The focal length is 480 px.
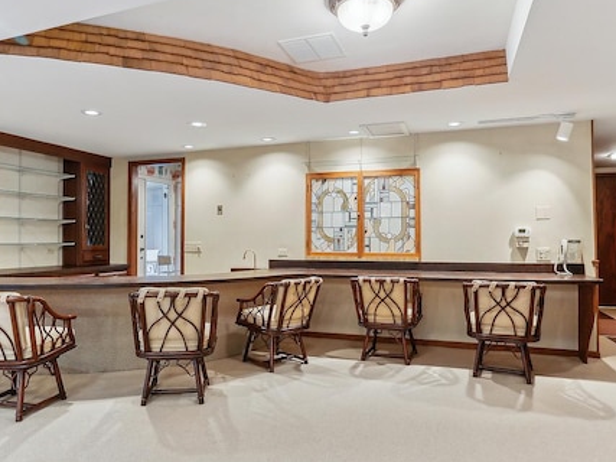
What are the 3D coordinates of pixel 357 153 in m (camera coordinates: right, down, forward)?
(0.57, -0.90, 5.64)

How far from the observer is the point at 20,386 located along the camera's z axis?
9.56 ft

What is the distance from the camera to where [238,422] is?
292cm

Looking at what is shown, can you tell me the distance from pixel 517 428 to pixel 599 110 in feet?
10.2

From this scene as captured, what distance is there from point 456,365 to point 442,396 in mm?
921

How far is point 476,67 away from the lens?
143 inches

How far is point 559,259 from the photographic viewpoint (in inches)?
194

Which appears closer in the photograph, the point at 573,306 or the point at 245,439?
the point at 245,439

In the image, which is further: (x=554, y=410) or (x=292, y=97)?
(x=292, y=97)

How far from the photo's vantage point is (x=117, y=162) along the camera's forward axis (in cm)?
668

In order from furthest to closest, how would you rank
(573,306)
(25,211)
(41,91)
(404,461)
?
1. (25,211)
2. (573,306)
3. (41,91)
4. (404,461)

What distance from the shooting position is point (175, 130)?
5.06 metres

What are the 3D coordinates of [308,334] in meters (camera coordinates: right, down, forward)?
(-0.01, 1.24, 5.68)

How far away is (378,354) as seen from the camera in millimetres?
4671

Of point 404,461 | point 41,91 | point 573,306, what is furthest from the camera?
point 573,306

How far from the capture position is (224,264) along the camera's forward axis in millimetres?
6149

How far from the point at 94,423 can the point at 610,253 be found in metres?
8.53

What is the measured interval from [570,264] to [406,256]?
5.30 ft

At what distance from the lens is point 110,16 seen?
9.74 feet

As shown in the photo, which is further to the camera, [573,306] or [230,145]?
[230,145]

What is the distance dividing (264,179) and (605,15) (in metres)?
4.04

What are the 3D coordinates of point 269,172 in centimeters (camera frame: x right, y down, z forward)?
(-49, -73, 596)

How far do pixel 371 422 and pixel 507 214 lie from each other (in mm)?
3073
